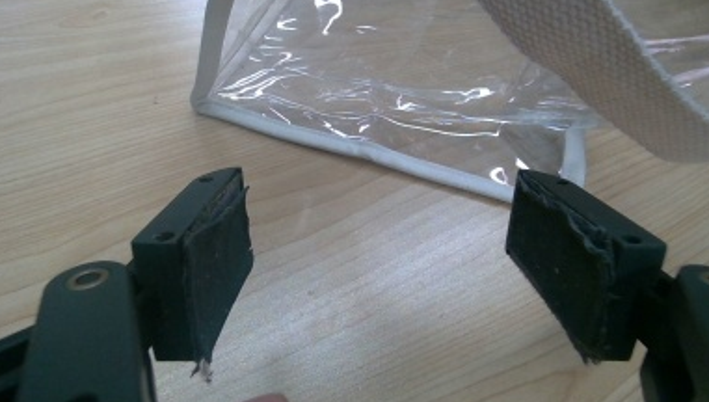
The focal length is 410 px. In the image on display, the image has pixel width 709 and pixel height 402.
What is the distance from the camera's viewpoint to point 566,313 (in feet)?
0.284

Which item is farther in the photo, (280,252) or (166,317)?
(280,252)

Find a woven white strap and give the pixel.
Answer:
(613,73)

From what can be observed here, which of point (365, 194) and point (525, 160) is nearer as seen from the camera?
point (365, 194)

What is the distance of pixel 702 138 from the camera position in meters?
0.106

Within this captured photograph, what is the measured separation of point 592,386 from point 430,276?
0.078 meters

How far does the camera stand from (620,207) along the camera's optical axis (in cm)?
21.4

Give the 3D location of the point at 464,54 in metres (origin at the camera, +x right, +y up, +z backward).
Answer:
(0.074, 0.098, -0.271)

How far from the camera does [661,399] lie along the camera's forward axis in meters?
0.065

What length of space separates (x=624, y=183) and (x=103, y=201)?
0.885 ft

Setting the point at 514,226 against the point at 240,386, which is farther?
the point at 240,386

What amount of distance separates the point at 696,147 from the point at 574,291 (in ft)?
0.213

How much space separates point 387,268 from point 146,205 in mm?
116

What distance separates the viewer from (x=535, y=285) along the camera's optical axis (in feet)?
0.329

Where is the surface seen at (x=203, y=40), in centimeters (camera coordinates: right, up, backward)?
(-6.8, 7.3, -18.2)

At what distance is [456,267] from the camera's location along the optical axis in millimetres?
187

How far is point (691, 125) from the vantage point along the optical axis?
0.102 metres

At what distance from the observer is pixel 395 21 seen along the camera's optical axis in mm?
283
